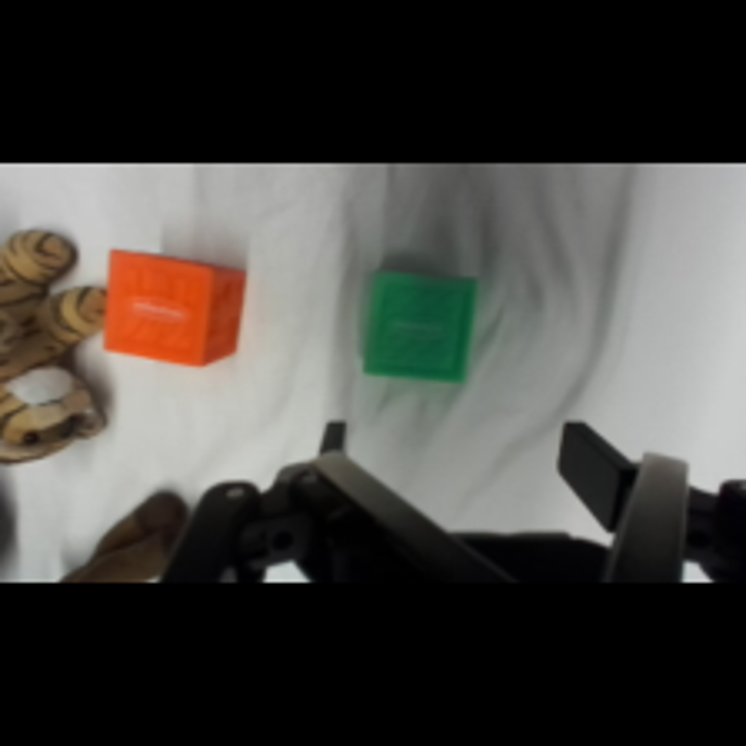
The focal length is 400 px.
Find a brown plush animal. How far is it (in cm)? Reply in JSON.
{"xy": [44, 407], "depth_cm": 22.7}
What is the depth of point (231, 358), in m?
0.265
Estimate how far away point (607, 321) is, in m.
0.253
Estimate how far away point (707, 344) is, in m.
0.254
